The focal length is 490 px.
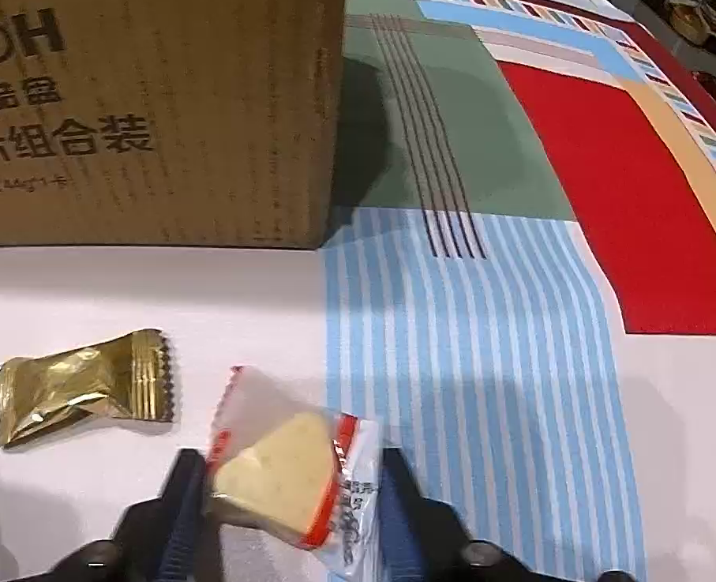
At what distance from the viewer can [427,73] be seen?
0.24 m

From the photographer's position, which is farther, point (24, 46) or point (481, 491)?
point (481, 491)

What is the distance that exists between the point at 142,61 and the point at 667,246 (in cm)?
21.6

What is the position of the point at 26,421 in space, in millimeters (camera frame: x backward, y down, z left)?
(-111, 36, 93)

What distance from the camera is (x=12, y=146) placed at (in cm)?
10.9

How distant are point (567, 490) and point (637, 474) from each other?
29 millimetres

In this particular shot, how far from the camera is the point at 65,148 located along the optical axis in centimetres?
11.3

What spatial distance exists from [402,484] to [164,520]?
0.170 ft

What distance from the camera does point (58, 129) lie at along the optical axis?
0.11 meters

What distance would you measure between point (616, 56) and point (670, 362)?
278 mm

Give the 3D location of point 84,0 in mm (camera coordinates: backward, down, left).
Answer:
(-78, -64, 55)

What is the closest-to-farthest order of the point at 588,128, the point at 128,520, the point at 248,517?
1. the point at 128,520
2. the point at 248,517
3. the point at 588,128

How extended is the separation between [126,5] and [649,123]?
29.5cm

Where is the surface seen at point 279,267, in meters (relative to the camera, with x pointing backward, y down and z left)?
(-0.157, -0.008, 0.025)

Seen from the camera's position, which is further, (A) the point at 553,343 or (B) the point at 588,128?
(B) the point at 588,128

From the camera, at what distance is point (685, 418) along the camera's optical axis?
144mm

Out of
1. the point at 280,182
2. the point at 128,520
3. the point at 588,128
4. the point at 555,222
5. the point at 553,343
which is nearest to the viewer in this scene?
the point at 128,520

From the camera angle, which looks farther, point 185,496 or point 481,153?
point 481,153

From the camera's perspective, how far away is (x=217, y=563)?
0.343ft

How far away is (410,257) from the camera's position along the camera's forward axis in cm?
16.6

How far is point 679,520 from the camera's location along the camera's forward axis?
0.12 meters

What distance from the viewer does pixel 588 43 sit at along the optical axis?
31.7cm
